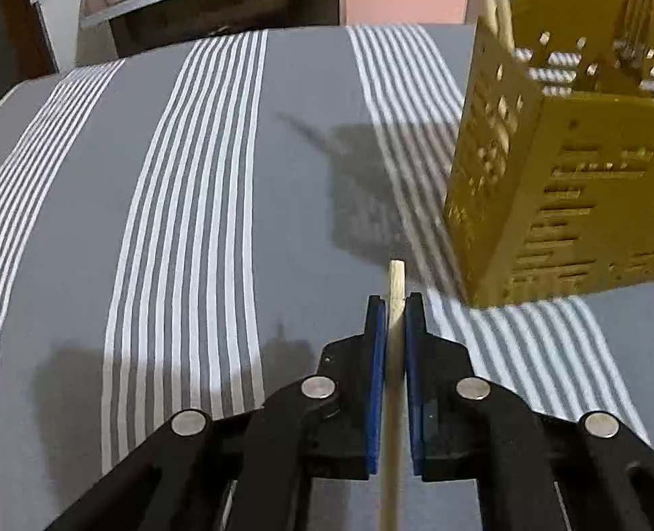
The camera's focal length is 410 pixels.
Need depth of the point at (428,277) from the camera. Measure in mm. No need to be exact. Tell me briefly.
Close to 221 millimeters.

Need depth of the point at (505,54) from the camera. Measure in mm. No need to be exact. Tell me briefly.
Close to 130 millimeters.

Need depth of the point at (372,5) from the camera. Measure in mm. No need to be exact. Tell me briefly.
Close to 956 millimeters.

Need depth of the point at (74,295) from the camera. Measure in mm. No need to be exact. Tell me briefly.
Close to 221 millimeters.

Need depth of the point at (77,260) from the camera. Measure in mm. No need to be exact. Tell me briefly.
Close to 236 millimeters.

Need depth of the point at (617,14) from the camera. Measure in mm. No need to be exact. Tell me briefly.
Close to 140 millimeters.

